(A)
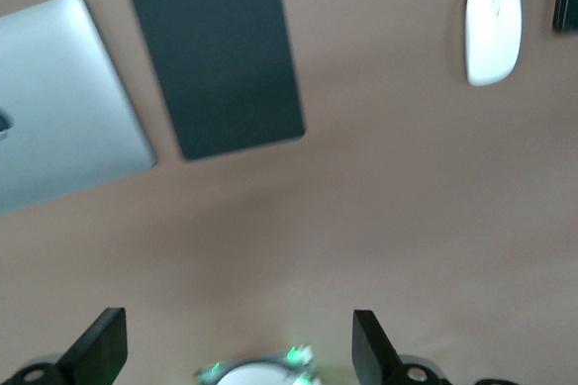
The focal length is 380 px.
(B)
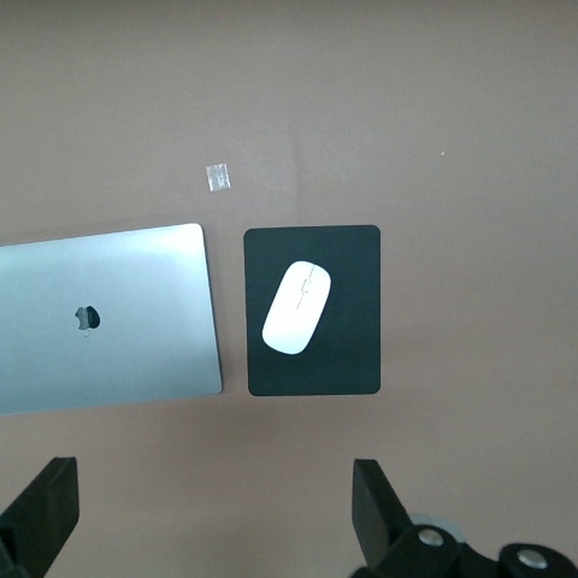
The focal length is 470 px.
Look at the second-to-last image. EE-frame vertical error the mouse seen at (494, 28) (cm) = up by 20.3
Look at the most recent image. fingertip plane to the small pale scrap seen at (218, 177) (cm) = 40.5
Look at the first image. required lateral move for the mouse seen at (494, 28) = right
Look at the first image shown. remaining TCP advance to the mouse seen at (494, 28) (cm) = 28.8
